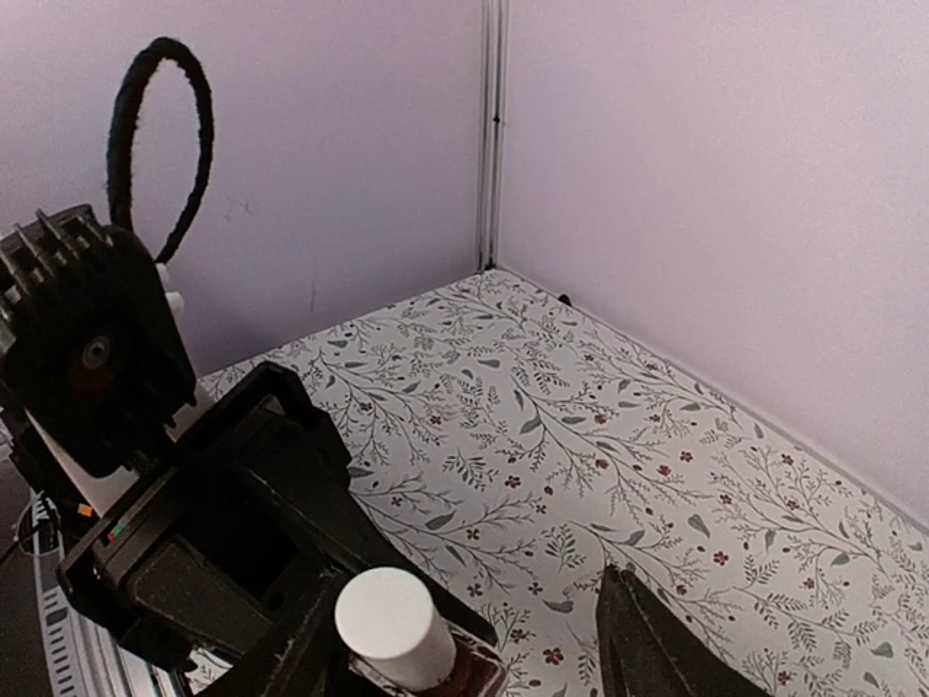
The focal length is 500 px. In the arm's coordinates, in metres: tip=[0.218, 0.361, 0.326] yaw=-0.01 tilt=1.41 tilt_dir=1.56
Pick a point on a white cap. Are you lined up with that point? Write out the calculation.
White cap: pixel (388, 623)
Where the gripper would land if lowered vertically: (472, 630)
Offset right in the picture ~ -0.013 m
Offset up in the picture ~ -0.016 m
Picture right, in the arm's axes = (cos(yaw), sin(yaw)) = (cos(-0.01), sin(-0.01)) = (1.000, -0.010)
Picture up, in the arm's axes = (-sin(yaw), cos(yaw)) = (0.010, 1.000)
Move = offset right * picture right + offset up * picture up = -0.013 * (1.000, -0.010) + (-0.016) * (0.010, 1.000) = (-0.013, -0.016) m
Goal = tip + move = (0.218, 0.361) + (-0.013, -0.016) = (0.205, 0.345) m
Length of the move = sqrt((-0.013)**2 + (-0.016)**2) = 0.021 m
Lined up (within 0.02 m)? 0.021 >= 0.02, so no
